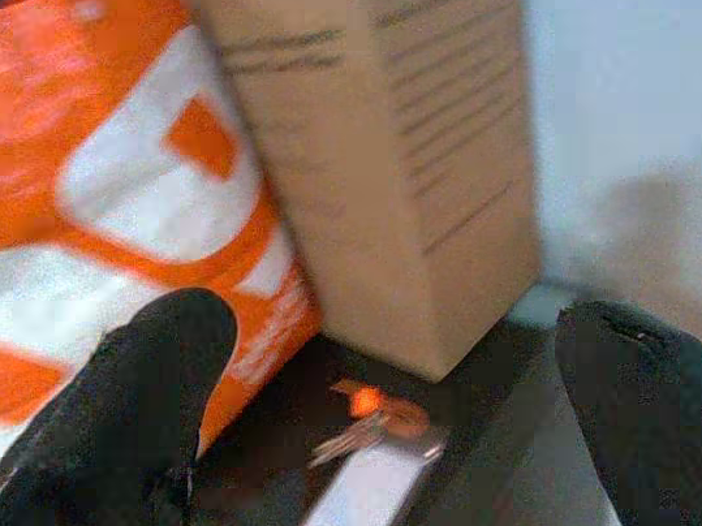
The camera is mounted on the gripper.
Question: Roughly how much farther back than the flat white card @ 366,501 is pixel 473,326? Tell me briefly.
Answer: Around 7.9 centimeters, I think.

Question: From this vantage point, how far off is the orange tag @ 366,401? Tell me briefly.
Answer: About 42.7 centimeters.

Question: Work out which of pixel 692,219 and pixel 660,346 is closer to the camera. Answer in a sentence.
Answer: It's pixel 660,346.

Question: what's the real distance pixel 631,95 to the orange tag @ 366,401
Tell me briefly.
Answer: roughly 31.0 centimeters

Question: I'm trying to figure out if pixel 631,95 or pixel 459,517 is closer to the camera. Which? Tell me briefly.
Answer: Pixel 459,517, it seems.

Question: I want to know how far the flat white card @ 366,501 is from pixel 267,228. Tell me briefly.
Answer: approx 21.1 centimeters

